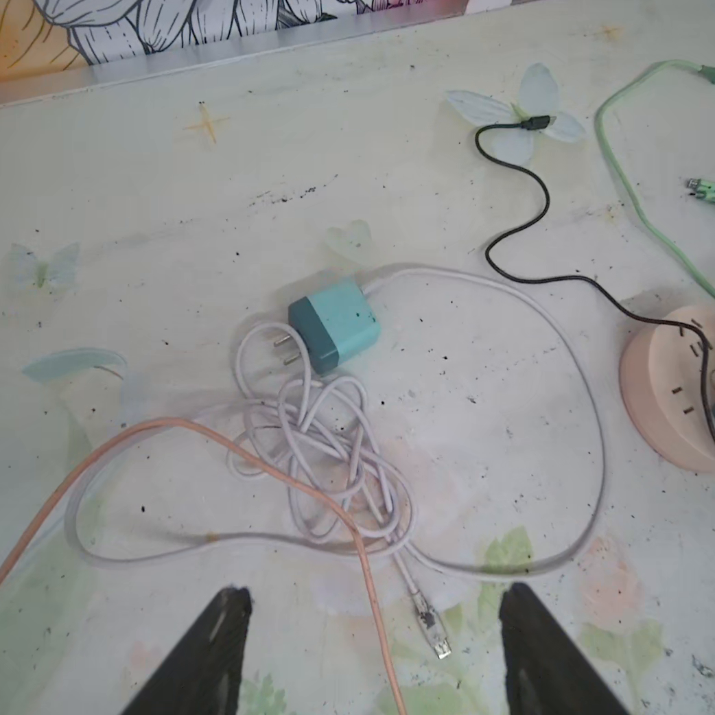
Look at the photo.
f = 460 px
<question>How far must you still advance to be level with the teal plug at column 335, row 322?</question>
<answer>That'd be 19.3 cm.</answer>
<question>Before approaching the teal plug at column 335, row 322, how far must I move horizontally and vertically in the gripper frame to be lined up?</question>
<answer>Shift 2.1 cm to the left and 2.1 cm down.</answer>
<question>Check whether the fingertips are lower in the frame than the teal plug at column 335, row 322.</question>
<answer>Yes.</answer>
